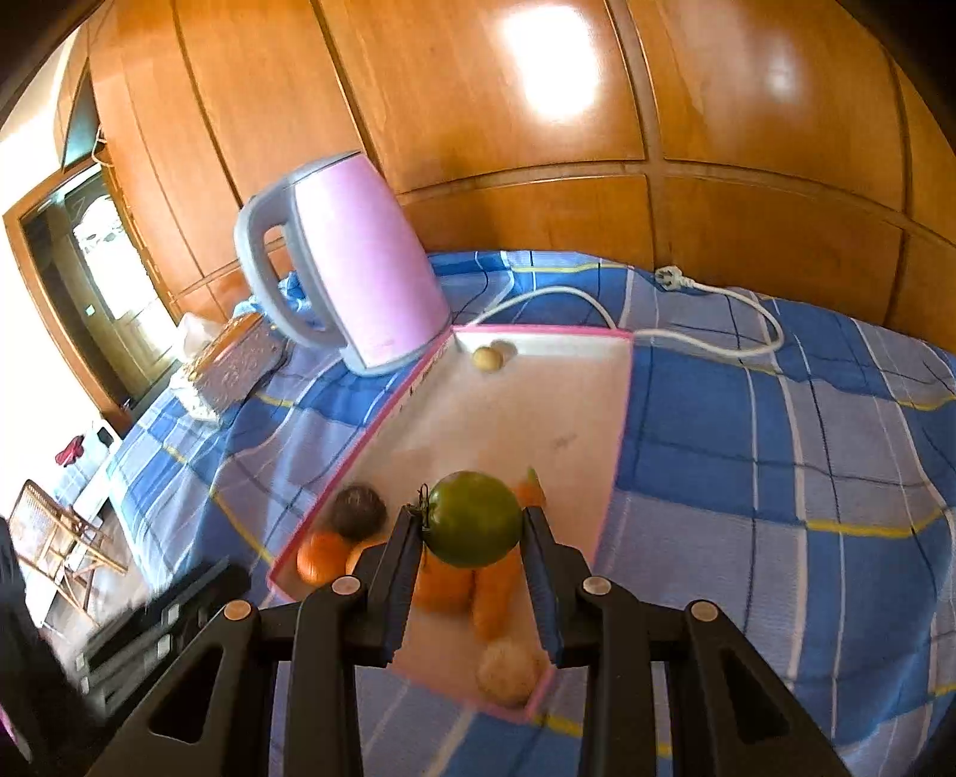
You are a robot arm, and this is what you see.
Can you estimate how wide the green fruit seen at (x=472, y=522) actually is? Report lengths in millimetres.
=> 29
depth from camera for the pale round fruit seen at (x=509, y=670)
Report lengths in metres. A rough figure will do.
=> 0.14
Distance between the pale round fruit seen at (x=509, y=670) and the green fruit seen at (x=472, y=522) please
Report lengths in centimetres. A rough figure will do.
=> 10
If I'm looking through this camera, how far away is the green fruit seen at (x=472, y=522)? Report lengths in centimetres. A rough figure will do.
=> 10
